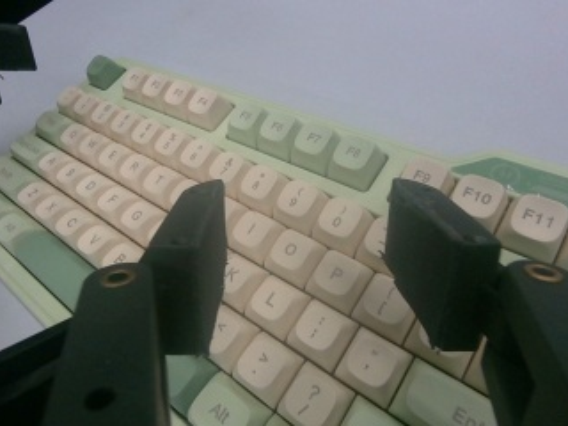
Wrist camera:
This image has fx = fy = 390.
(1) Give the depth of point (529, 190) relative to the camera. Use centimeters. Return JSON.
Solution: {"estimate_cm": 13.5}
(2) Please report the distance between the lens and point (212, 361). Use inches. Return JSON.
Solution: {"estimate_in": 5.2}
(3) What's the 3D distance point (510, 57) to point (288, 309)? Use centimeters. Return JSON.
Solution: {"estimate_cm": 19.7}
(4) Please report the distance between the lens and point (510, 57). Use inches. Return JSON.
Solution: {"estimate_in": 8.6}
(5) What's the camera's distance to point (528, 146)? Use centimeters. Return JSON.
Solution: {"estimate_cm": 18.3}
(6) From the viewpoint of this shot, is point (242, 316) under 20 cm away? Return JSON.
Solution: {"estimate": true}
